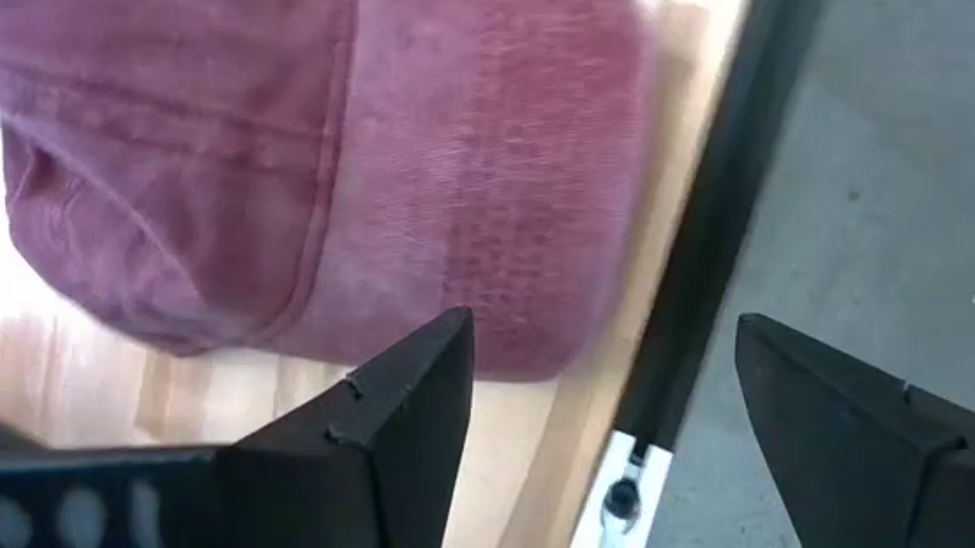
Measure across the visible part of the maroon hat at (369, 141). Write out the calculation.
True span ~ 15.3 cm
Edges: (3, 113), (642, 163)
Span in pixels = sqrt((642 - 3)**2 + (163 - 113)**2) = 641 px
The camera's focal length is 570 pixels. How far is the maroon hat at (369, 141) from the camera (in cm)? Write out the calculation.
Distance = focal length * true span / span in pixels = 570 * 15.3 / 641 = 13.6 cm
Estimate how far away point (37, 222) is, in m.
0.170
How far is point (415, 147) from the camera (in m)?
0.147
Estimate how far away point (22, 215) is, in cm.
17.3
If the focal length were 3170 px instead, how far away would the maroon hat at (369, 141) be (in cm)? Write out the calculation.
Distance = focal length * true span / span in pixels = 3170 * 15.3 / 641 = 75.7 cm
